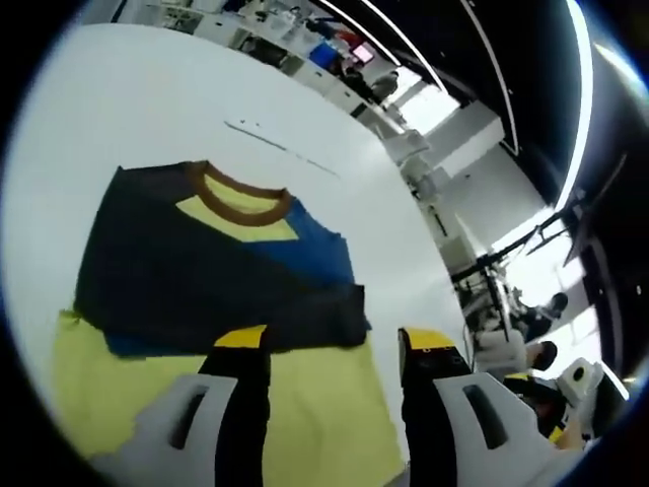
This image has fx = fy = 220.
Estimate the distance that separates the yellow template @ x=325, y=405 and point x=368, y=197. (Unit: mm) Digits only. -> 450
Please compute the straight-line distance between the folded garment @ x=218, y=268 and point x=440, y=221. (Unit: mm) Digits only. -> 4971
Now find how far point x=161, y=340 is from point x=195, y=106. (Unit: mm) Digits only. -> 363
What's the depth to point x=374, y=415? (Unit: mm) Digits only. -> 197
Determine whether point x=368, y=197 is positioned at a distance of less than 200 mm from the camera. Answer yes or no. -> No
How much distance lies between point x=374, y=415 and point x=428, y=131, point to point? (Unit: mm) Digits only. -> 5936
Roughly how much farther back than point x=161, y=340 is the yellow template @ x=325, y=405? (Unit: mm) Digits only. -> 62
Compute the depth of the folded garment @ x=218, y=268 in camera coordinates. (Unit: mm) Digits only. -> 181
